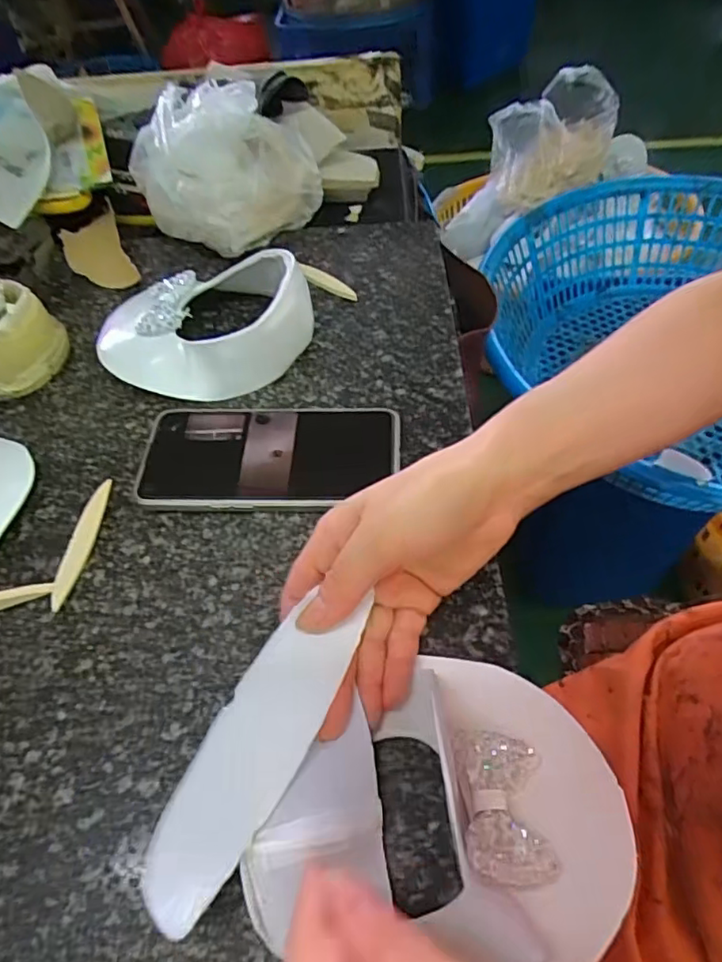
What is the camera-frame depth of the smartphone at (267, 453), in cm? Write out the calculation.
Edges: (143, 460), (399, 460)
Physical size across the line of sight ~ 16.3 cm
Size in the image = 399 - 143 = 256 px
Focal length ~ 590 px
Distance from the camera = focal length * physical size / size in the image = 590 * 16.3 / 256 = 37.6 cm
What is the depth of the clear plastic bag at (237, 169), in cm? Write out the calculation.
Edges: (128, 171), (319, 171)
Physical size across the line of sight ~ 16.9 cm
Size in the image = 319 - 128 = 191 px
Distance from the camera = focal length * physical size / size in the image = 590 * 16.9 / 191 = 52.2 cm
